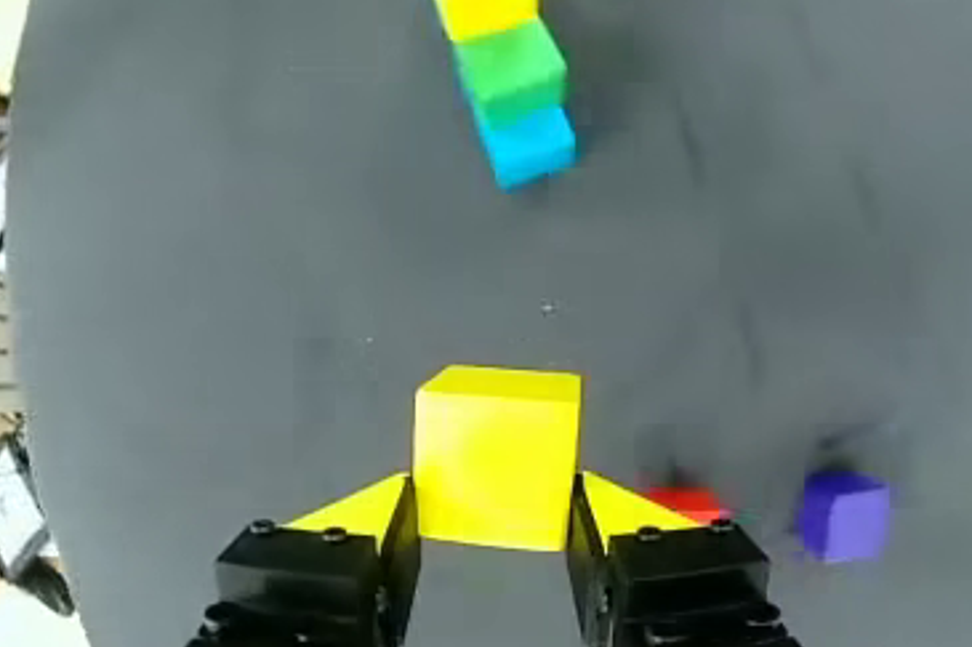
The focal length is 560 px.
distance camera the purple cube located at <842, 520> 7 in
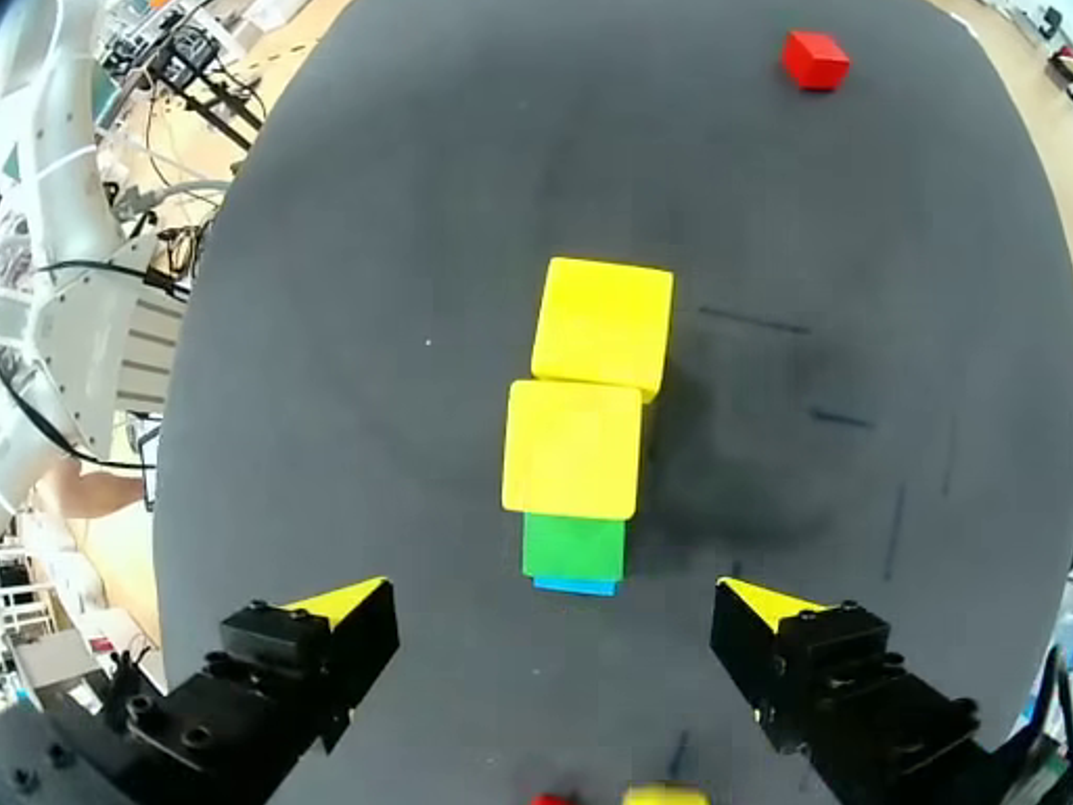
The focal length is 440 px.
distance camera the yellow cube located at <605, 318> 4 in
